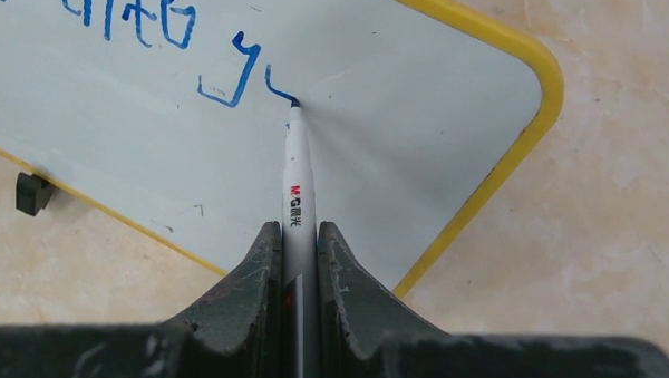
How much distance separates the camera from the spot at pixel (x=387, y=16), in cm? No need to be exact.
14
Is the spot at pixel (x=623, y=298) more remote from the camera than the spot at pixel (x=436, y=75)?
Yes.
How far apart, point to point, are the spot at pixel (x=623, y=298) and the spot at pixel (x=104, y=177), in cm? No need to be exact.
33
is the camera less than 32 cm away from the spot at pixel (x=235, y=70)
Yes.
